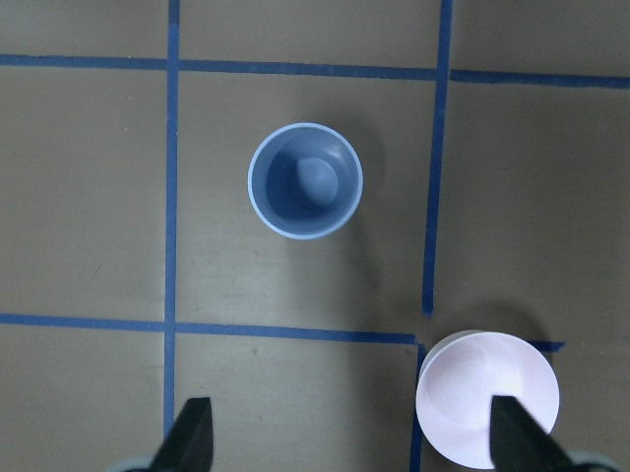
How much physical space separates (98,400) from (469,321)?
36.1cm

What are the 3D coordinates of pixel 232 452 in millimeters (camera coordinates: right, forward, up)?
(-84, 441, -211)

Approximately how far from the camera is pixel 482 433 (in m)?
0.415

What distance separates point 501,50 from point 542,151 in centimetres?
9.6

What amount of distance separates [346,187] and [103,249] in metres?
0.234

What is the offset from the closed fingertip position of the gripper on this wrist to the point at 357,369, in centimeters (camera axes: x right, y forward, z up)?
(2.4, 26.8, -6.8)

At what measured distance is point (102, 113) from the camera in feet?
1.350

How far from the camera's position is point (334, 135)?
12.09 inches

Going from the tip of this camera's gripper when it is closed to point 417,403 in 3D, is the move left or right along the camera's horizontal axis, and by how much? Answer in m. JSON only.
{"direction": "right", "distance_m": 0.073}

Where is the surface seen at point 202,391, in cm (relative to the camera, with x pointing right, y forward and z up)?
(-11.2, 43.6, -15.0)

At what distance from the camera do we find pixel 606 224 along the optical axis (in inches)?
16.04

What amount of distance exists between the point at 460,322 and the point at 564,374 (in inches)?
4.32

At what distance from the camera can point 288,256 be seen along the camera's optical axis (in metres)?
0.420

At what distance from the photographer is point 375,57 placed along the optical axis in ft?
1.310

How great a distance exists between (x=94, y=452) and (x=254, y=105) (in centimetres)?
37.0

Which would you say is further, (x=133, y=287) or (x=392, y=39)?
(x=133, y=287)

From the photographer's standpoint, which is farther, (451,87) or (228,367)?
(228,367)

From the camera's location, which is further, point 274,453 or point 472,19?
point 274,453

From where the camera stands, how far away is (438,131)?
1.325ft

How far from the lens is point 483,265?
415 mm

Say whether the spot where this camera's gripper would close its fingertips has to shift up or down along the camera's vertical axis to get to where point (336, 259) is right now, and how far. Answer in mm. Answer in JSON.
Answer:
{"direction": "up", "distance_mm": 37}

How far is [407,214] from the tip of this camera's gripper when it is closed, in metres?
0.272

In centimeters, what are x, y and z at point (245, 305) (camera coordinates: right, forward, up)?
(-6.9, 42.6, -6.6)

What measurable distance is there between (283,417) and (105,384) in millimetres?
175

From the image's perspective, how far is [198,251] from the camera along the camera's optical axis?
42.2cm
